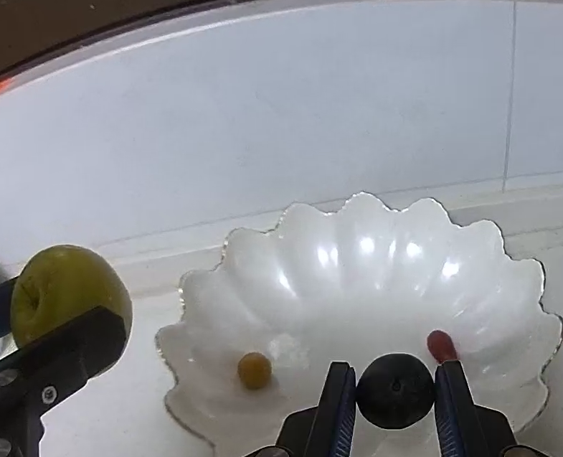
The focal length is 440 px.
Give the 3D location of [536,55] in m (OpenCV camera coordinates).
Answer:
(0.223, -0.166, 0.335)

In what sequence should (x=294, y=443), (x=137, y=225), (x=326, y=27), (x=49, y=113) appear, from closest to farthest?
(x=294, y=443) → (x=326, y=27) → (x=49, y=113) → (x=137, y=225)

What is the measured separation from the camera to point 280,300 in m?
0.397

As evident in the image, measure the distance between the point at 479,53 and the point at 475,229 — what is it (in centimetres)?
15.9

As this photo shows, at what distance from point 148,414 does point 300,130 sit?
278 millimetres

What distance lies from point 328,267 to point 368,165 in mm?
102

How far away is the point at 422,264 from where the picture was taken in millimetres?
377

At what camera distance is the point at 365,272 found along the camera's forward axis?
399 mm

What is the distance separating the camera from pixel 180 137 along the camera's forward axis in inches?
15.51

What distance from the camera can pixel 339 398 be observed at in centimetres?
10.1

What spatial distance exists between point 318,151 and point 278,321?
0.514ft

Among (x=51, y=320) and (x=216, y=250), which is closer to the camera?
(x=51, y=320)

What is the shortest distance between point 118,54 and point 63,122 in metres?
0.087

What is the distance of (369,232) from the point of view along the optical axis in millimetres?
402

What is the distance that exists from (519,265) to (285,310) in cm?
20.5

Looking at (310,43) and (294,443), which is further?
(310,43)

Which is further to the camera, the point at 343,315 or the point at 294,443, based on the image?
the point at 343,315

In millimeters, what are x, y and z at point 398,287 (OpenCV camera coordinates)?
(104, 53, 384)

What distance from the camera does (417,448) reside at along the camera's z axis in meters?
0.257

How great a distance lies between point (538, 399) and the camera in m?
0.206

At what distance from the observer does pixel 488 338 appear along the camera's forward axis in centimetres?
29.9

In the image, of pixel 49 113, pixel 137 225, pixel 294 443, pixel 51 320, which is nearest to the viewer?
pixel 294 443

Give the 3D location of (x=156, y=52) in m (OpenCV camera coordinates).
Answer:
(-0.114, -0.148, 0.349)
